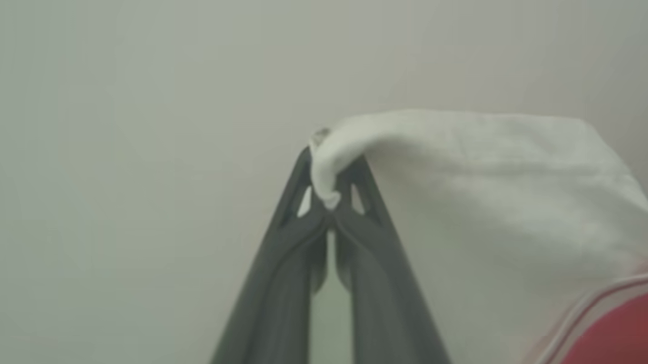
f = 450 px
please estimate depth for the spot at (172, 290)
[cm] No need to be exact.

Approximately 40 cm

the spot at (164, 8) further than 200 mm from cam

Yep

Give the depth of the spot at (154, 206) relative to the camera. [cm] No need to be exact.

Approximately 38 cm

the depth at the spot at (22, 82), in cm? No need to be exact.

Approximately 34 cm

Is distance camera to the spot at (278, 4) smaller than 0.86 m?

Yep

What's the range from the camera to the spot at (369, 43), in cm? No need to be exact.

Approximately 36 cm

